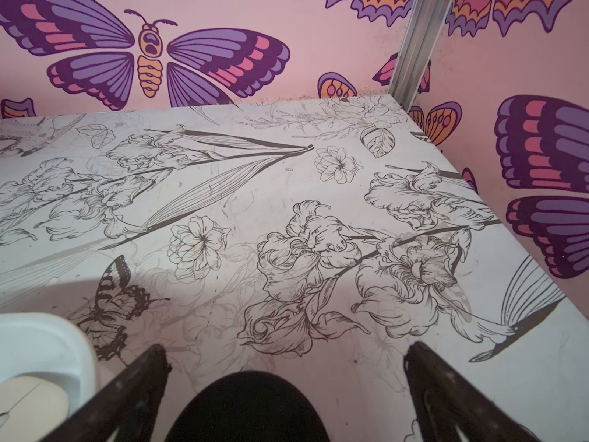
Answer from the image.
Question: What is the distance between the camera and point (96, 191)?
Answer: It's roughly 25.7 centimeters from the lens.

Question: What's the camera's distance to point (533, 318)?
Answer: I'd say 19.9 centimeters.

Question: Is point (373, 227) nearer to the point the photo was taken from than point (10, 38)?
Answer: Yes.

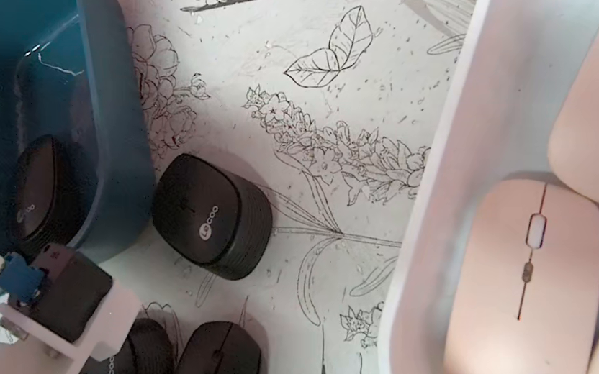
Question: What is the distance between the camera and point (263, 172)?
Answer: It's roughly 32.8 centimeters from the lens.

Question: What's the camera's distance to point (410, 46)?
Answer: I'd say 29.6 centimeters.

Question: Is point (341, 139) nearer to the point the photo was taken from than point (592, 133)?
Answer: No.

